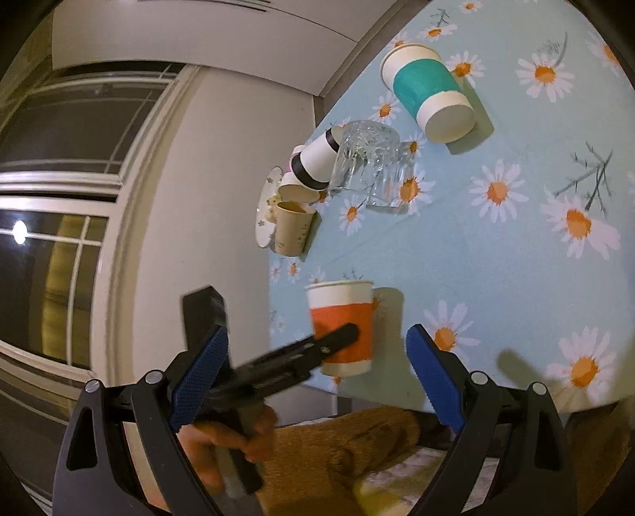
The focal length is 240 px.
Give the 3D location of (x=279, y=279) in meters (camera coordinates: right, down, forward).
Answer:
(-0.080, 0.037, 0.560)

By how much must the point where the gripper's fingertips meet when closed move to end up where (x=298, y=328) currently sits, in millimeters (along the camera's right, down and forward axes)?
(-33, 87, 323)

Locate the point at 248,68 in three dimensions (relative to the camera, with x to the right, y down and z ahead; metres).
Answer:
(-0.416, -1.227, 1.126)

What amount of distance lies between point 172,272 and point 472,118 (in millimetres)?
884

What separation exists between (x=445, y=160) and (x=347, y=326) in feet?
0.608

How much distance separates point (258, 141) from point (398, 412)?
1245 millimetres

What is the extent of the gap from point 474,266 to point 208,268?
82.6 cm

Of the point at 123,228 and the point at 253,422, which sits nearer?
the point at 253,422

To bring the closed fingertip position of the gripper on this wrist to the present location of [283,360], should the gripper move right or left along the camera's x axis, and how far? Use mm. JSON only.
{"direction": "left", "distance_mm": 24}

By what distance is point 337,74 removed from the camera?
48.54 inches

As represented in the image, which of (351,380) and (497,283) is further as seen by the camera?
(351,380)

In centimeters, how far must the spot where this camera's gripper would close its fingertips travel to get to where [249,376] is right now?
7.5

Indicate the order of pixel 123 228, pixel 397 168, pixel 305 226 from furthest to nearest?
pixel 123 228, pixel 305 226, pixel 397 168

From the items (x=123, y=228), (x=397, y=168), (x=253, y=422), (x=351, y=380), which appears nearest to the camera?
(x=253, y=422)

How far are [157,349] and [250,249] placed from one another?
0.508 meters

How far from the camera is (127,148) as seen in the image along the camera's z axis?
0.783 meters

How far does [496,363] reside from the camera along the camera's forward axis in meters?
0.137

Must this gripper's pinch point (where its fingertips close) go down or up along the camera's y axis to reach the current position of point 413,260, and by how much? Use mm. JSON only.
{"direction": "up", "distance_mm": 40}

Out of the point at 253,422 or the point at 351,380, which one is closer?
the point at 253,422

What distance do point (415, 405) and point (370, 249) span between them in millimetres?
189

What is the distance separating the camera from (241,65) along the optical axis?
1.091m

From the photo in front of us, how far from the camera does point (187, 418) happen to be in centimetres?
6.7

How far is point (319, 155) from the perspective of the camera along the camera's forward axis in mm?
324

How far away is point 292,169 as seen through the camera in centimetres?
36.0

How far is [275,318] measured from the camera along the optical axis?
564mm

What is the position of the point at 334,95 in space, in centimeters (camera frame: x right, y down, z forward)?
(12.9, -110.6, 132.9)

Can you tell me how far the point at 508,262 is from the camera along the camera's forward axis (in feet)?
0.462
